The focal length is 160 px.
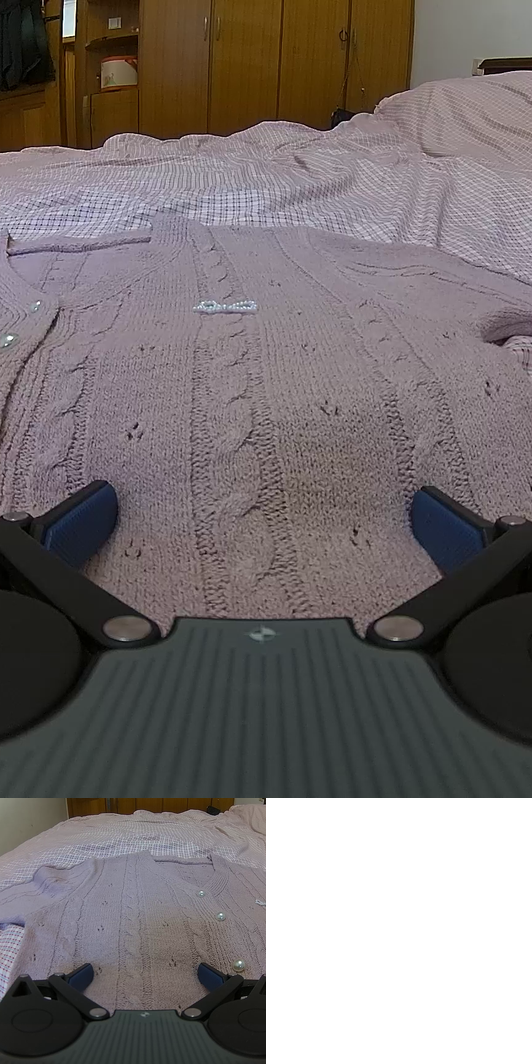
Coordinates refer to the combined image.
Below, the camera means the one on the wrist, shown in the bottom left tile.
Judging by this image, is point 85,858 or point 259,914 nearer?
point 259,914

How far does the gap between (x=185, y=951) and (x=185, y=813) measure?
1.584m

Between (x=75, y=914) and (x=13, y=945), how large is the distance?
0.327ft

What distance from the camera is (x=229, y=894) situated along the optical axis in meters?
0.229

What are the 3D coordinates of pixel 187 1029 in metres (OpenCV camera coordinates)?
(0.020, 0.038, 0.050)

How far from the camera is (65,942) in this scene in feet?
0.556

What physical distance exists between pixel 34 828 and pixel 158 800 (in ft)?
6.449

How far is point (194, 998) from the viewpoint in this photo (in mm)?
120

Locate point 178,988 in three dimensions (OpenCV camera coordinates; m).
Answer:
(0.039, 0.050, 0.128)

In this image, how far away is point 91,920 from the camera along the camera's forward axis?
0.194 m

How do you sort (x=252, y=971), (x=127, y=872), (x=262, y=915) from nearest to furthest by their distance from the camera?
1. (x=252, y=971)
2. (x=262, y=915)
3. (x=127, y=872)

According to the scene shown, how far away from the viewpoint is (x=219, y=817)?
0.973 metres

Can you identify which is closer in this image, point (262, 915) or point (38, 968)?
point (38, 968)

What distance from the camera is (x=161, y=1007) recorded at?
0.118 metres

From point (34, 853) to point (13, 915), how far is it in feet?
1.250

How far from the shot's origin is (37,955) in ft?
0.510

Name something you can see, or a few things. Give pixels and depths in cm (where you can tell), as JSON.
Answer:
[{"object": "lilac cable-knit cardigan", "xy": [134, 913]}, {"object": "pink checked bedsheet", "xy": [164, 831], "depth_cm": 56.5}]

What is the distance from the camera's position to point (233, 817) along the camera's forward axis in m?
0.945
